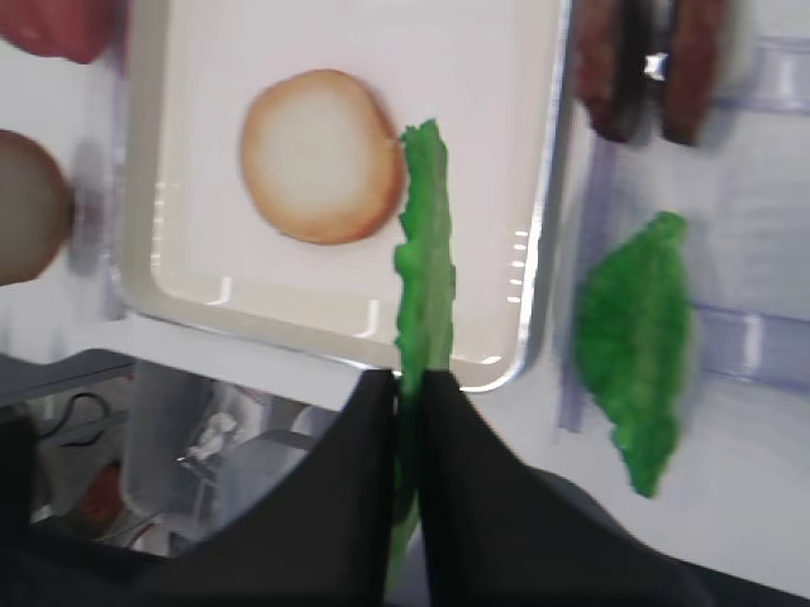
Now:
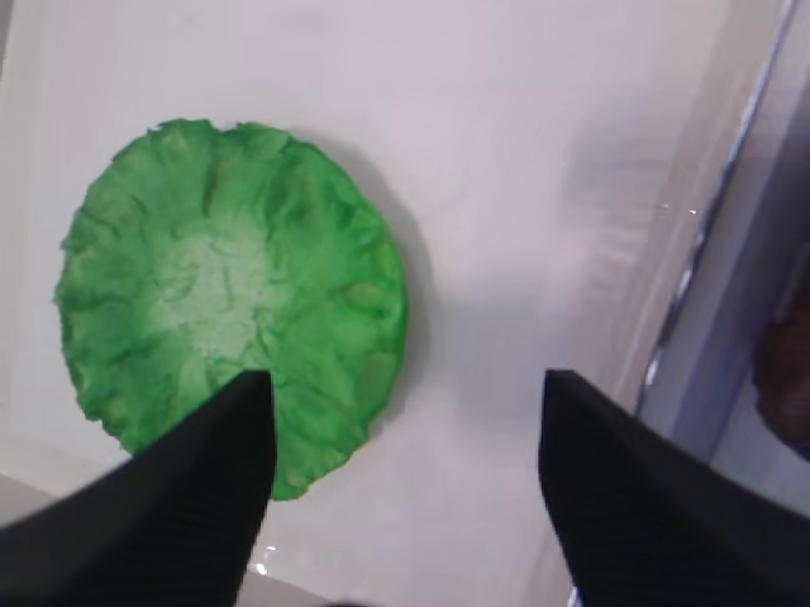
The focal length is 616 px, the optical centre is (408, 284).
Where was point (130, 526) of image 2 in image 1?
on the gripper
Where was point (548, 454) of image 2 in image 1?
on the gripper
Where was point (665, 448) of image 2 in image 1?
on the gripper
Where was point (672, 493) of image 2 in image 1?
on the gripper
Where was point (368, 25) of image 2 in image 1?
out of view
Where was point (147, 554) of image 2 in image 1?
on the gripper
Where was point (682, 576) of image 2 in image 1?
on the gripper
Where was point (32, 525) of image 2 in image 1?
on the gripper
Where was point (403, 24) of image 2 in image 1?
out of view
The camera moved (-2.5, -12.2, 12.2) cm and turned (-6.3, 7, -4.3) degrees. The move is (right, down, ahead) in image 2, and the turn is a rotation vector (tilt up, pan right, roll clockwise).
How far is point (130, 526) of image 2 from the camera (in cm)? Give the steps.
Match in image 1: it moves with the camera, so can't triangulate
Depth by eye: about 6.7 cm
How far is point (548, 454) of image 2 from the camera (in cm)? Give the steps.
Match in image 1: it moves with the camera, so can't triangulate
Depth by eye: about 11.5 cm
